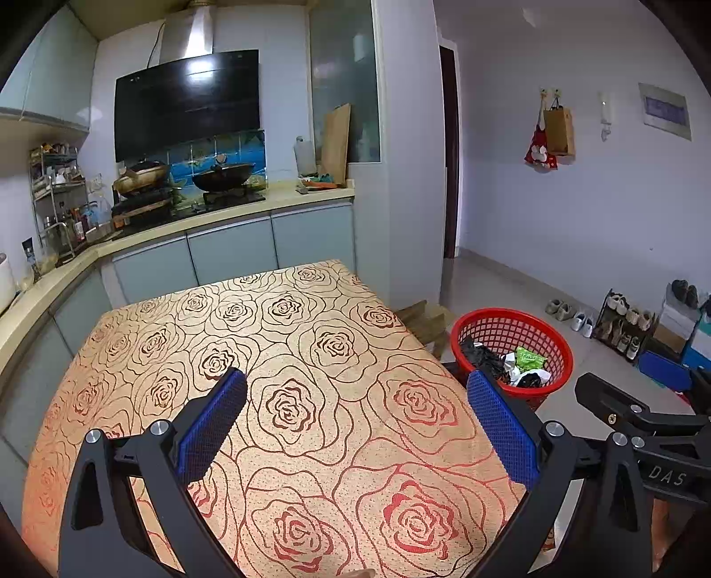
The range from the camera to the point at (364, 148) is 103 centimetres.
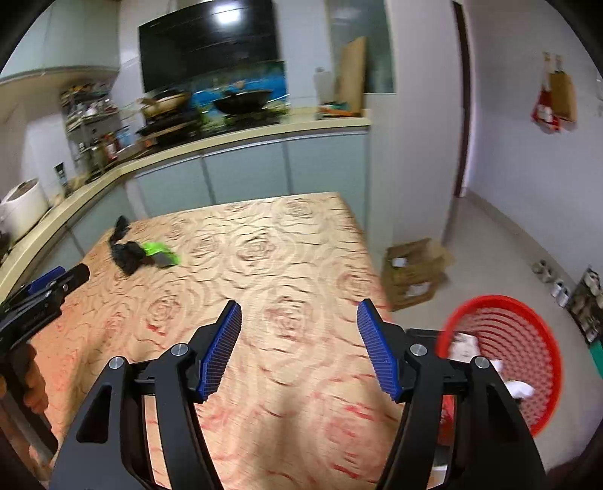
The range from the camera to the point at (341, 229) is 38 centimetres.
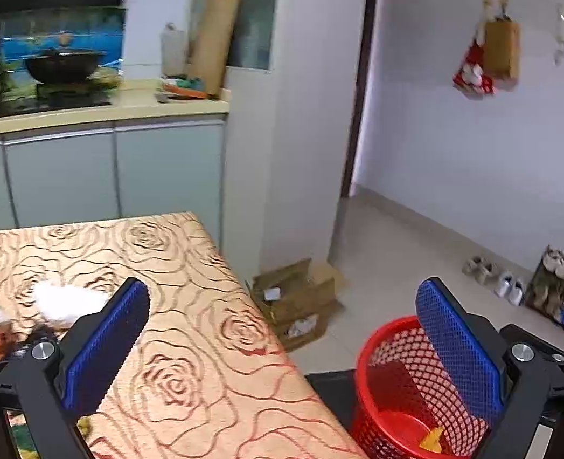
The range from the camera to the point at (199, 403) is 25 centimetres.
